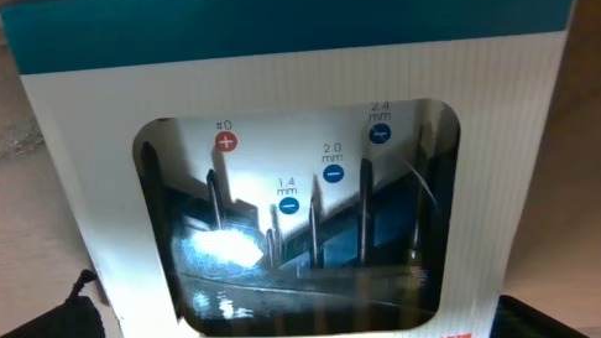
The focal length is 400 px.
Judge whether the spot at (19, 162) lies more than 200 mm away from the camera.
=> No
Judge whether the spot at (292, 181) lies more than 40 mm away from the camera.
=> Yes
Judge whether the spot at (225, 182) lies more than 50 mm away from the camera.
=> Yes
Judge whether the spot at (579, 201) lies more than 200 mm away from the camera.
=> No
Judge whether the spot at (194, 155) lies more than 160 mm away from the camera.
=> No
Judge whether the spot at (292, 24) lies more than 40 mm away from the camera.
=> Yes
